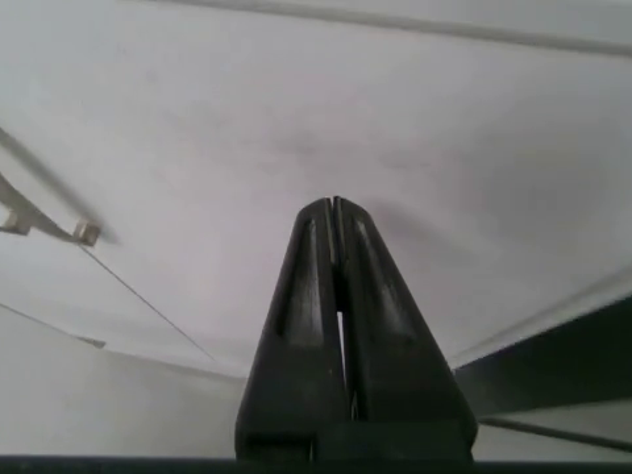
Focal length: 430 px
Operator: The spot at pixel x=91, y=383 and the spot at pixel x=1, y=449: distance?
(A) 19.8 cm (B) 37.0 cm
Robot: A
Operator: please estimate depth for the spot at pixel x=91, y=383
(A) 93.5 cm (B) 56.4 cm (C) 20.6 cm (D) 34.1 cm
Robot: A
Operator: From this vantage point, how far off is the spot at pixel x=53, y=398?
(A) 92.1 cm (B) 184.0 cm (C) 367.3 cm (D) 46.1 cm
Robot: A
